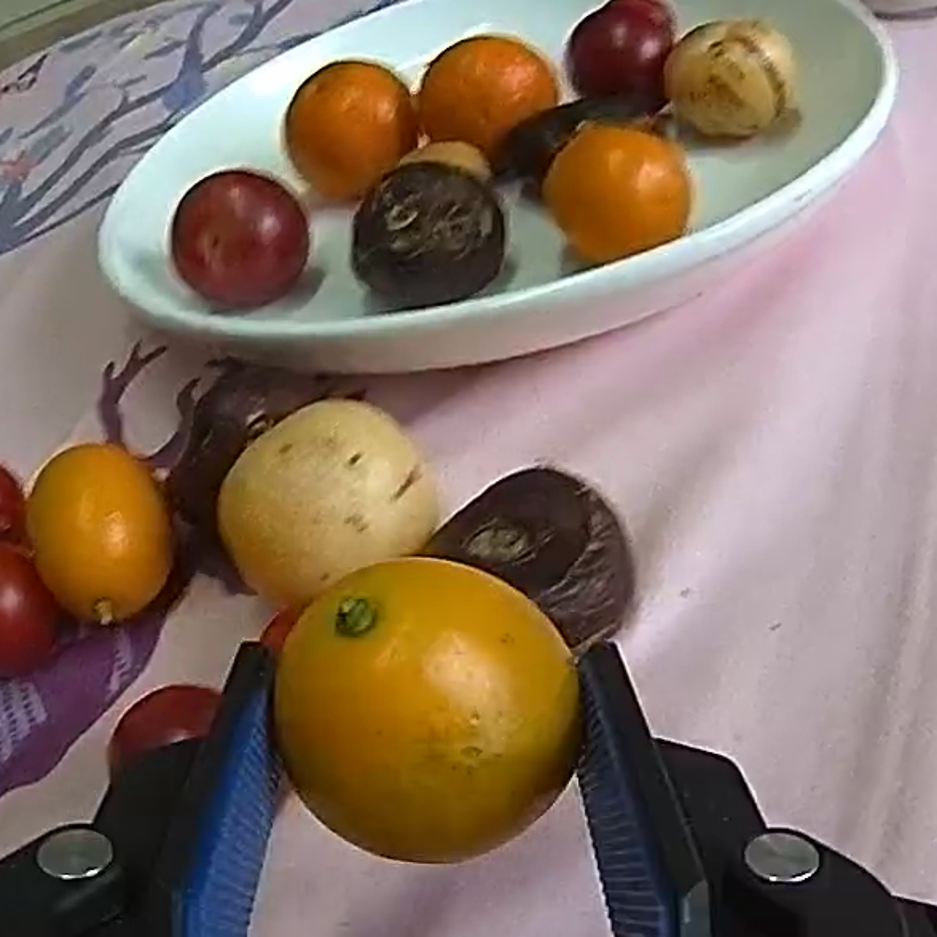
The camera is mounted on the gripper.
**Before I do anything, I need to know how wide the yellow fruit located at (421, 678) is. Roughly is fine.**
~3 cm

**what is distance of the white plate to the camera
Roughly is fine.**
~27 cm

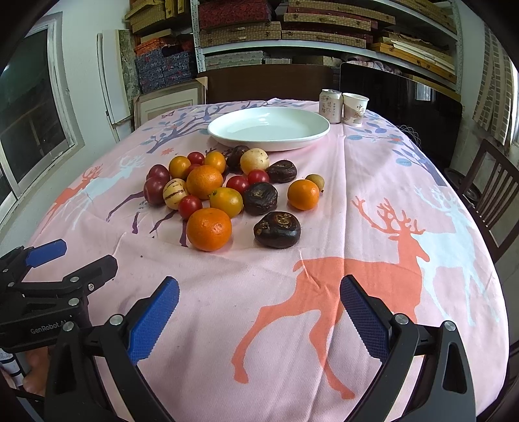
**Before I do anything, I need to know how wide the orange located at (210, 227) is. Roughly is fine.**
~4 cm

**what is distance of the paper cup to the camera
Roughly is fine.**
~40 cm

